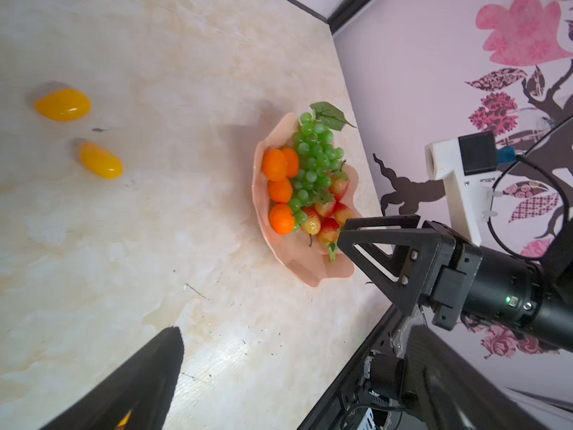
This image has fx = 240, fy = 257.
Q: How far would my fingertips travel in a straight line to get to the small orange fruit at <273, 158>?
A: 25.8cm
Q: how far are the fingertips from the fruit bowl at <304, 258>?
A: 28.1cm
Q: Along the approach direction, how far is the small round orange tangerine at <280, 190> past the fingertips?
A: 26.5cm
Q: my fingertips and the strawberry at <328, 233>, less than 70cm apart? Yes or no?
A: Yes
Q: Compared with the jaws, is the small round orange tangerine at <280, 190> on the left or the right?
A: Left
